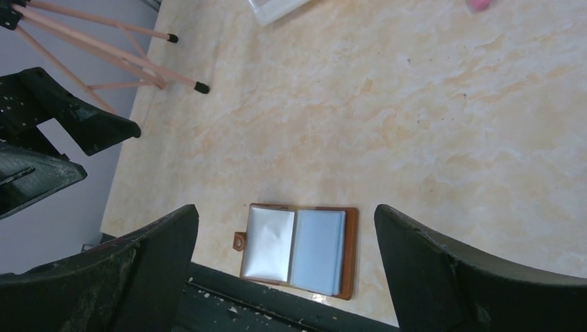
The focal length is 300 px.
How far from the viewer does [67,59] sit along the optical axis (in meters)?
0.719

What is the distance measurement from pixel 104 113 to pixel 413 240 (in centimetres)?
32.0

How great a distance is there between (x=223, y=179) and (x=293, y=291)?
22.3cm

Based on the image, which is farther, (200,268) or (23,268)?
(23,268)

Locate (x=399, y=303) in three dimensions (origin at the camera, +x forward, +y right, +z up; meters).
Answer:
(0.115, 0.041, -0.052)

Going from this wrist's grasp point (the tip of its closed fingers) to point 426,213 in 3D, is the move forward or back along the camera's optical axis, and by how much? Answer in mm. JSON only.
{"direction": "forward", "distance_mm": 162}

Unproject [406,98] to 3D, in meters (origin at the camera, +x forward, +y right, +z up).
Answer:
(0.355, 0.134, 0.083)

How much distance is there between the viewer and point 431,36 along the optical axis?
35.5 cm

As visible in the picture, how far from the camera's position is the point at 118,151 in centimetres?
81.1

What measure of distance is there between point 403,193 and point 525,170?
111 millimetres

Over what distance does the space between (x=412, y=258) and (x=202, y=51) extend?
67.2 centimetres

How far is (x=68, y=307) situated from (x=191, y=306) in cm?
47.4

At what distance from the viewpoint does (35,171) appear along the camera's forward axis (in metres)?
0.226

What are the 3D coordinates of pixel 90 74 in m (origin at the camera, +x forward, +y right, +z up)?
(0.758, -0.521, 0.240)

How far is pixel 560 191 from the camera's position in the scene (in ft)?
0.829

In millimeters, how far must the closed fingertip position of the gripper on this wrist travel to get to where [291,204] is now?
268

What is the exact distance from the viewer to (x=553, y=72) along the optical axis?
27.7 centimetres

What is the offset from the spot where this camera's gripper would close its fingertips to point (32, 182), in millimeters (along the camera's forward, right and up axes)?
(81, -199, 9)

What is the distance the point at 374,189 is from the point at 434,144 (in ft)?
0.267

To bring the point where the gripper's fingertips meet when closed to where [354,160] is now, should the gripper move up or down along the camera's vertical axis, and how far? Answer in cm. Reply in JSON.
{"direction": "up", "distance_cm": 3.0}

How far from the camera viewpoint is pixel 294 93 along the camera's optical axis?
46.4 centimetres

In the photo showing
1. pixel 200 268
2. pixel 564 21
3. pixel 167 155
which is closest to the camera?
pixel 564 21

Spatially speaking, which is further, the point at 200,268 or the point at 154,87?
the point at 154,87

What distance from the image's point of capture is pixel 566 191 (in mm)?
250

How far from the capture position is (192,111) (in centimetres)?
62.0

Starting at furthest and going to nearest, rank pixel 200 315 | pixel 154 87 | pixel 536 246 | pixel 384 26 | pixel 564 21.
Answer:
pixel 154 87
pixel 200 315
pixel 384 26
pixel 564 21
pixel 536 246

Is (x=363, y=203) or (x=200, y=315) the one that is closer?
(x=363, y=203)
